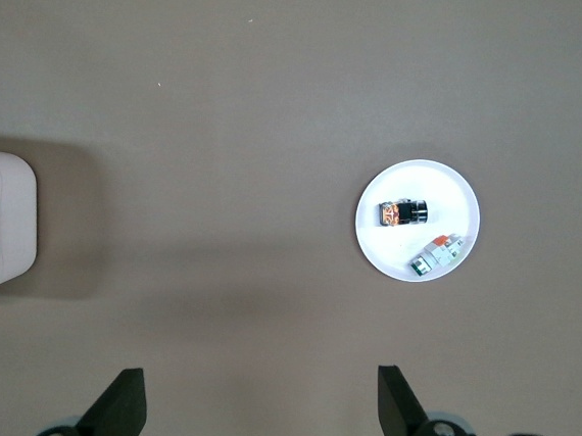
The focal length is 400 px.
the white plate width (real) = 0.184 metres
